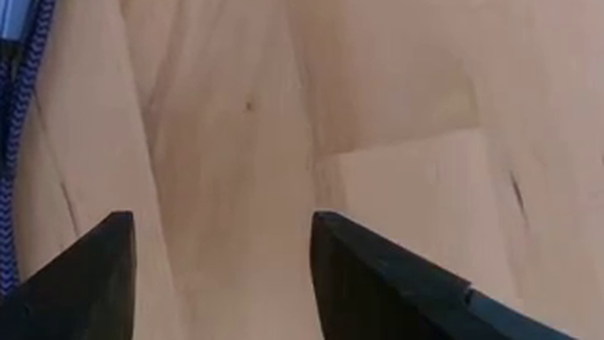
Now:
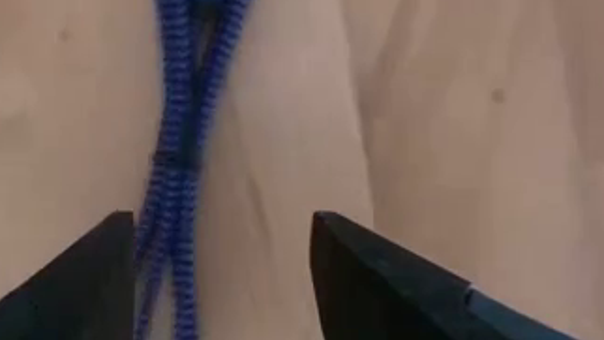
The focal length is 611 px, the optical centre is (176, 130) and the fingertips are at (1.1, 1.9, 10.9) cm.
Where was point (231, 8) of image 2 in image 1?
[32, 47]
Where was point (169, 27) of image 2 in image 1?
out of view
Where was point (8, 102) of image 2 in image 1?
out of view
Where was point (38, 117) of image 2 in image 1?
out of view
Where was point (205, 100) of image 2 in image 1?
[12, 123]
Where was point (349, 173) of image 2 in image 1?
[139, 172]
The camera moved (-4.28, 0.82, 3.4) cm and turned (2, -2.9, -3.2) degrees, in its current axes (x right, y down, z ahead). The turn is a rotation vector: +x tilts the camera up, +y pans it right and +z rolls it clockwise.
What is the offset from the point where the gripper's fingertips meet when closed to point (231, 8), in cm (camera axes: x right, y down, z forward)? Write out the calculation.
Match in image 1: (32, 47)
Lens distortion: small
With the camera's turn undone = (32, 47) rotated by (-2, 2.9, 3.2) degrees = (69, 62)
Parallax in x = 69 - 231 = -162 px
Pixels from centre = 69 - 176 = -107 px
Depth = (focal length * move right - pixels from centre * move ahead) / parallax = (611 * (-4.28) - (-107) * 3.4) / (-162) = (-2615.08 - (-363.8)) / (-162) = -2251.28 / (-162) = 13.9 cm
Right of the camera = (x - centre x) * depth / focal length = (231 - 176) * 13.9 / 611 = 1.3 cm
Down from the camera = (y - centre y) * depth / focal length = (8 - 130) * 13.9 / 611 = -2.8 cm
From the fingertips = (right, down, depth) - fingertips = (1.3, -2.8, 13.9) - (1.1, 1.9, 10.9) = (0.2, -4.7, 3.0) cm
If I closed now, would that point be between the fingertips? no
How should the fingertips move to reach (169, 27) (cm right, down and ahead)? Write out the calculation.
Match in image 1: out of view, so can't triangulate
Depth ≈ 13.8 cm
Right of the camera = (x - centre x) * depth / focal length = (169 - 176) * 13.8 / 611 = -0.2 cm
Down from the camera = (y - centre y) * depth / focal length = (27 - 130) * 13.8 / 611 = -2.3 cm
From the fingertips = (right, down, depth) - fingertips = (-0.2, -2.3, 13.8) - (1.1, 1.9, 10.9) = (-1.3, -4.2, 2.9) cm
If I closed now, would that point be between the fingertips? no
